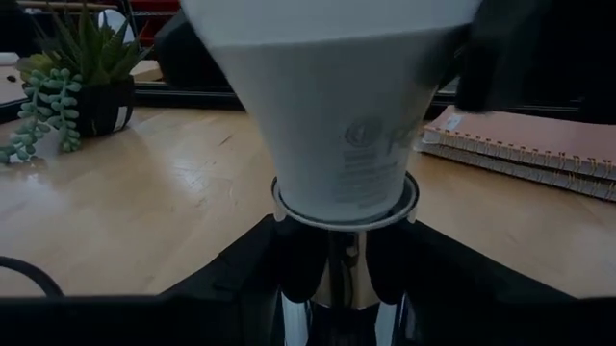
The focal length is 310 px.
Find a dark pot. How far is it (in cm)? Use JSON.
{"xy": [106, 101], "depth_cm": 31.7}
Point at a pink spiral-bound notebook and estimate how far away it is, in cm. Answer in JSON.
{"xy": [565, 145], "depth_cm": 24.9}
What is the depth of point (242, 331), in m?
0.062
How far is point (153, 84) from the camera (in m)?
0.491
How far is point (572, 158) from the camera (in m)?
0.228
